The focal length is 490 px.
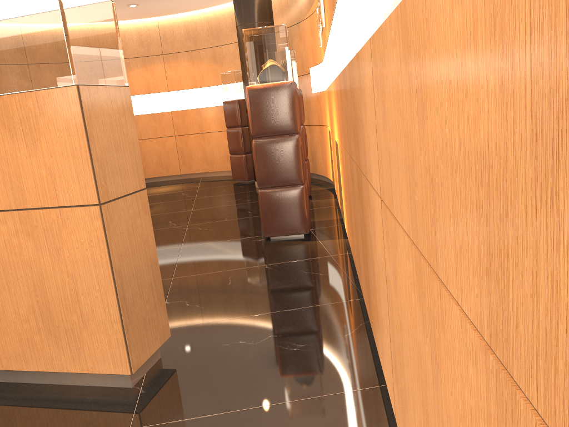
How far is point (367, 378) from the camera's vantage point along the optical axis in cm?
228

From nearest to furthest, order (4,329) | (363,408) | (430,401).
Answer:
(430,401) → (363,408) → (4,329)

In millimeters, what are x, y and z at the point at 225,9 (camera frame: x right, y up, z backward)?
(-1143, 3932, -9515)

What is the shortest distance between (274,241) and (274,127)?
1.10 m

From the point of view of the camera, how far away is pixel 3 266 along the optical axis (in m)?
2.38

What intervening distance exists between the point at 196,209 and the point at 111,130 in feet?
15.5

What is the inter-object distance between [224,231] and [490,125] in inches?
198

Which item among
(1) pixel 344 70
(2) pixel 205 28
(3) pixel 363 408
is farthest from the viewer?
(2) pixel 205 28

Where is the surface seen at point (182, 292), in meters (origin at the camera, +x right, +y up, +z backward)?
(-0.76, -0.59, -3.69)

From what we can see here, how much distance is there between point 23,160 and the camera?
7.26 ft

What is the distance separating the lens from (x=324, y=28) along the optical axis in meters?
5.34

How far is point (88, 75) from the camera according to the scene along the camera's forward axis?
2.14 m

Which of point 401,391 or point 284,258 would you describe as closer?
point 401,391

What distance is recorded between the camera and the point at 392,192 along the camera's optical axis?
136 centimetres

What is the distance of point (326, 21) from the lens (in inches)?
181

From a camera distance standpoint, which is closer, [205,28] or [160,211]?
[160,211]

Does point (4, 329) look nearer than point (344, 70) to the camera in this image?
Yes

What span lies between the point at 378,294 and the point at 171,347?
1.36 m

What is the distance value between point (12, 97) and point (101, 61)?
411 millimetres

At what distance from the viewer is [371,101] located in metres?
1.65

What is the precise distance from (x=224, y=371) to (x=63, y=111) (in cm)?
144

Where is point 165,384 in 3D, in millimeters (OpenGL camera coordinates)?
(-584, -842, -2428)

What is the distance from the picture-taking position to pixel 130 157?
242 centimetres
